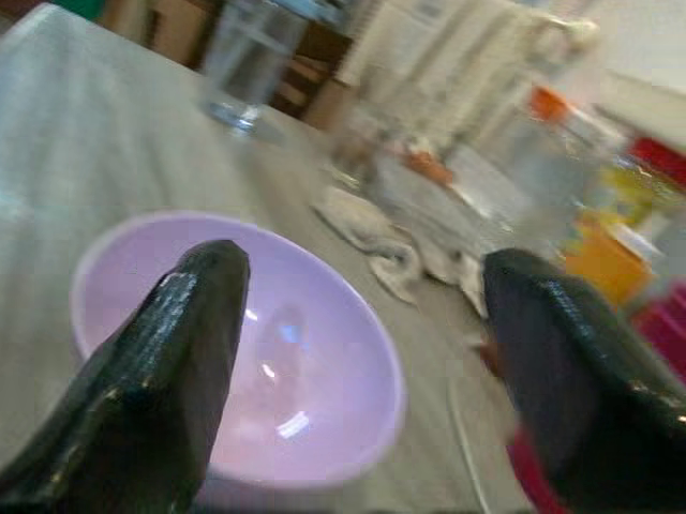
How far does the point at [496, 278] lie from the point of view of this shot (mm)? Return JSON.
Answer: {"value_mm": 95}
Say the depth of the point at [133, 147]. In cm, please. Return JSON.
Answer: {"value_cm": 35.1}
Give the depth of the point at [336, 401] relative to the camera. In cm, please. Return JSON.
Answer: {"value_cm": 20.6}
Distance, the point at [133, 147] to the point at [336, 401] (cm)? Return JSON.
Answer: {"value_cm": 27.1}
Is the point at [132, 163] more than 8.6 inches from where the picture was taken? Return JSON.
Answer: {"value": true}
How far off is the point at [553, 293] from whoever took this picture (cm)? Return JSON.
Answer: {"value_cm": 7.1}
